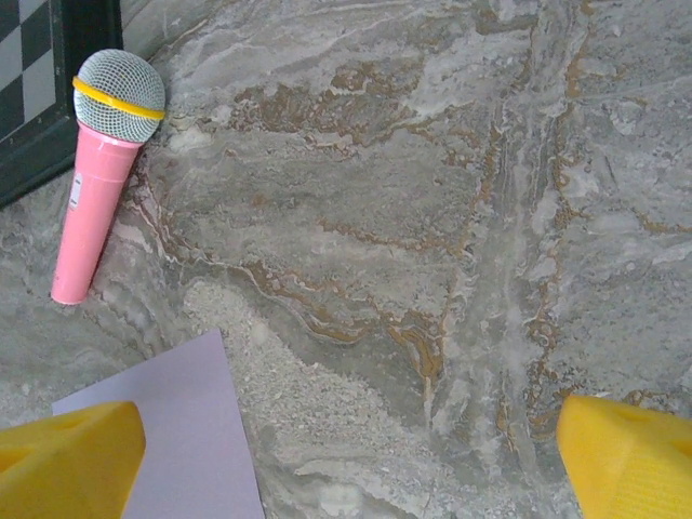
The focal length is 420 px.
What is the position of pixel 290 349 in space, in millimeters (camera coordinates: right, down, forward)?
(-30, 47, 222)

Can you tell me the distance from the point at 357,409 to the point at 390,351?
3.3cm

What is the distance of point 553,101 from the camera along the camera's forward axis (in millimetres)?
167

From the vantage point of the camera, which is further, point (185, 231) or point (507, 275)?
point (185, 231)

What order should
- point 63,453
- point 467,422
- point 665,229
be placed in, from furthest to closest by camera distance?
point 467,422, point 665,229, point 63,453

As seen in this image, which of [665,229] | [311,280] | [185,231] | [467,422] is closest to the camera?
[665,229]

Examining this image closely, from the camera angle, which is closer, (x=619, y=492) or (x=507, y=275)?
(x=619, y=492)

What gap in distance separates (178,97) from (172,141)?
0.096 feet

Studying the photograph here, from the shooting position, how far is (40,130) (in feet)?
0.944

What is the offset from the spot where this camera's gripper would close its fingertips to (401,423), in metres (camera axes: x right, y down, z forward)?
(0.023, 0.038, 0.096)

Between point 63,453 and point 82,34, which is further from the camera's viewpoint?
point 82,34

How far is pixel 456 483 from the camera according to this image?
17.6 centimetres

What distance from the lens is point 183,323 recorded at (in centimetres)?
26.3

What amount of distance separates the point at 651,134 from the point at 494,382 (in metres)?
0.109

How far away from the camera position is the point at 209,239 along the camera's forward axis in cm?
25.7

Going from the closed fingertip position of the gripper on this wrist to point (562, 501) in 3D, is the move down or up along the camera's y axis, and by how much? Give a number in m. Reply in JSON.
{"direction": "down", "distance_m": 0.055}

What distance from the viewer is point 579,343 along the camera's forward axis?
6.19 inches

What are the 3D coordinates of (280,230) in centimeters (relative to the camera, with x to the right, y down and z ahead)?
(-3.6, -1.6, 23.0)

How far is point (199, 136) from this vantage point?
0.876ft

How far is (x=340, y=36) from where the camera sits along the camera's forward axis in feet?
0.719

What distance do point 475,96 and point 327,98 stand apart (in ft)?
0.254

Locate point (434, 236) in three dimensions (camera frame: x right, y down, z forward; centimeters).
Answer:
(3.8, -1.1, 18.8)

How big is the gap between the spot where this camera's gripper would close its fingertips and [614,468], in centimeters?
5.1

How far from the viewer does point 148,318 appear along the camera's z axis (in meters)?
0.280

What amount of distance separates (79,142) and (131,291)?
10.2cm

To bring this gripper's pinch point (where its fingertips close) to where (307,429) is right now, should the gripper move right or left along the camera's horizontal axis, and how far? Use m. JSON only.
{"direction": "left", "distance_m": 0.021}

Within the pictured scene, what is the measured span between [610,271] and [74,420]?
169mm
